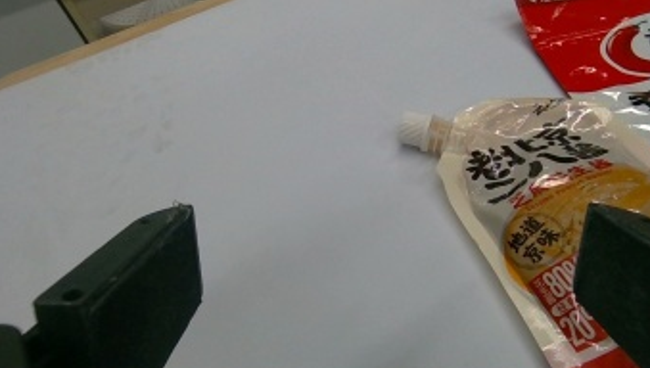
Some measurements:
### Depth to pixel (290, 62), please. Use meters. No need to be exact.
0.32 meters

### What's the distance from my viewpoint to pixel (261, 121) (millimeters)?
274 millimeters

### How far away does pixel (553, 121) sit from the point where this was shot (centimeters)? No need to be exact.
21 centimeters

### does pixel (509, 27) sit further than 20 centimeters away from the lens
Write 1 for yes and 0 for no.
1

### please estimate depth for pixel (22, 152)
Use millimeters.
300 millimeters

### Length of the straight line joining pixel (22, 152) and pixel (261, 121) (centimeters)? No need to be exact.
18 centimeters

